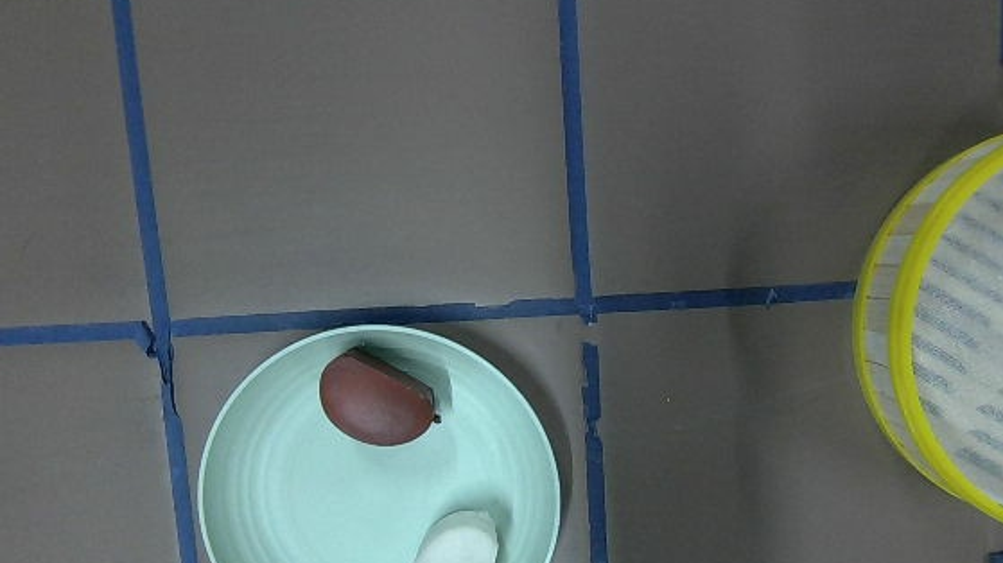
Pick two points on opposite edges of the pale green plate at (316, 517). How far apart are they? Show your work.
Real size: about 20.0 cm
Edge pixels: (200, 499), (558, 499)
Size in pixels = 558 - 200 = 358 px
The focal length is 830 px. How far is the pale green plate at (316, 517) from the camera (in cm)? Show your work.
Depth = focal length * real size / size in pixels = 830 * 20.0 / 358 = 46.4 cm
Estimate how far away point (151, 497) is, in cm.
48.8
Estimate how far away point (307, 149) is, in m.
0.464
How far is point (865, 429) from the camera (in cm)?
49.4
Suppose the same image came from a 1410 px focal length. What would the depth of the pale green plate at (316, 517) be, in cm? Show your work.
Depth = focal length * real size / size in pixels = 1410 * 20.0 / 358 = 78.8 cm
